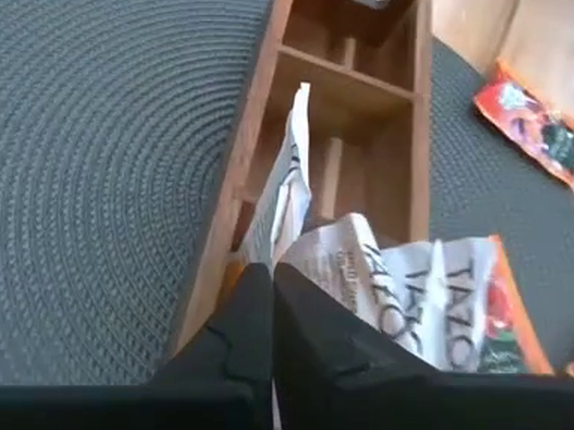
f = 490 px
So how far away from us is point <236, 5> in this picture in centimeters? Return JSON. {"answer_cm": 28.0}
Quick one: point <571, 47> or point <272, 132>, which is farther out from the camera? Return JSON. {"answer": "point <571, 47>"}
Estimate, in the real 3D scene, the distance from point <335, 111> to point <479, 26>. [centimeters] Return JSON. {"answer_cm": 19.3}
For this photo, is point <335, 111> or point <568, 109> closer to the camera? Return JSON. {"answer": "point <335, 111>"}
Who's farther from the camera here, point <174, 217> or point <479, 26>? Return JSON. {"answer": "point <479, 26>"}
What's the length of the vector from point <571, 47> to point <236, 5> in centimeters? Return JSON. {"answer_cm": 26.5}
